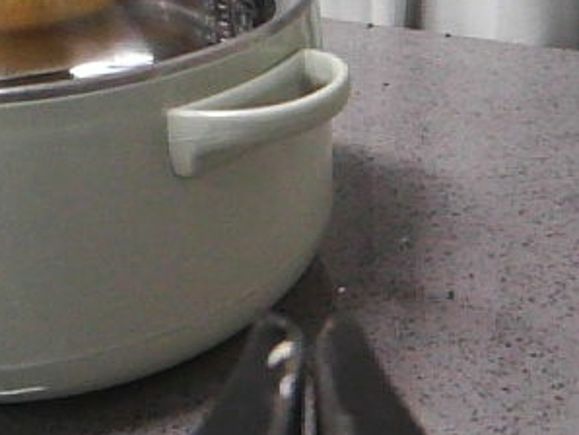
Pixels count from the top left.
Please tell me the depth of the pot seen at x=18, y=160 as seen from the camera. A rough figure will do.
304 millimeters.

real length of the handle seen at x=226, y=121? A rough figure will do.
65 millimeters.

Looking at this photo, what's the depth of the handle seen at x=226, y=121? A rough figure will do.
311 millimeters.

